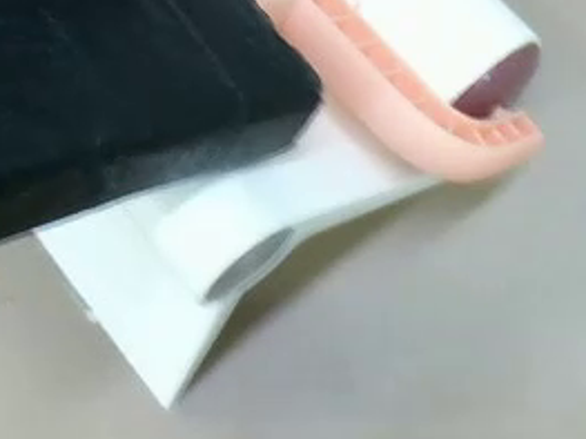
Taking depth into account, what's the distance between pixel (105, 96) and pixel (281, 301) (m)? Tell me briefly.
Roughly 0.131 meters in a straight line.
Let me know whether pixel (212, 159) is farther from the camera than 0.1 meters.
Yep.
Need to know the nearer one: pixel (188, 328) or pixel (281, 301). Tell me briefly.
Pixel (188, 328) is nearer the lens.
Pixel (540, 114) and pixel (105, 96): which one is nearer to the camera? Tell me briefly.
Pixel (105, 96), it seems.
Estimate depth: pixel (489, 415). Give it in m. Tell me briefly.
About 0.224 meters.
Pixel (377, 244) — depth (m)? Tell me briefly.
About 0.239 meters from the camera.
